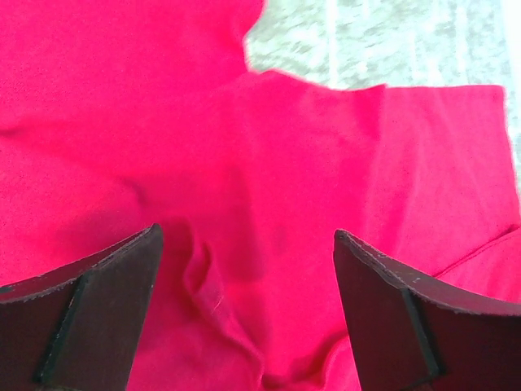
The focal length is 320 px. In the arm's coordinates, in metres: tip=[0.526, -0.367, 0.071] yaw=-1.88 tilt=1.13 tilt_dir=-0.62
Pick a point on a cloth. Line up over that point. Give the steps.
Cloth: pixel (138, 120)
Where the gripper would land: (209, 237)
Error right in the image: about -0.044 m
Error up in the image: about 0.060 m
Image right, in the arm's axes = (cos(yaw), sin(yaw)) = (cos(-1.88), sin(-1.88)) = (-0.304, -0.953)
Image up, in the arm's axes = (-sin(yaw), cos(yaw)) = (0.953, -0.304)
Move = error right * image right + error up * image up = -0.044 * (-0.304, -0.953) + 0.060 * (0.953, -0.304) = (0.071, 0.024) m
New position = tip + move = (0.526, -0.367) + (0.071, 0.024) = (0.597, -0.343) m
Distance to move = sqrt(0.071^2 + 0.024^2) = 0.075 m
Already lined up (within 0.02 m)? 0.075 >= 0.02, so no
